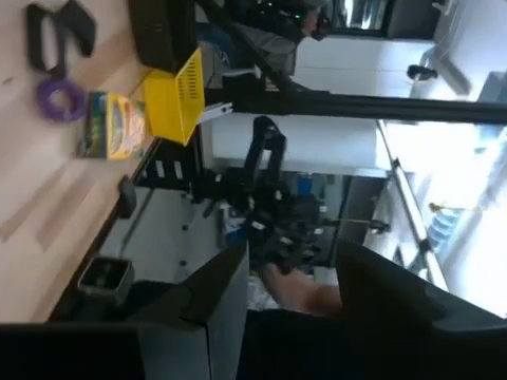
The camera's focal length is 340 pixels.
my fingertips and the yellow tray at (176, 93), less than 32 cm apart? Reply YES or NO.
NO
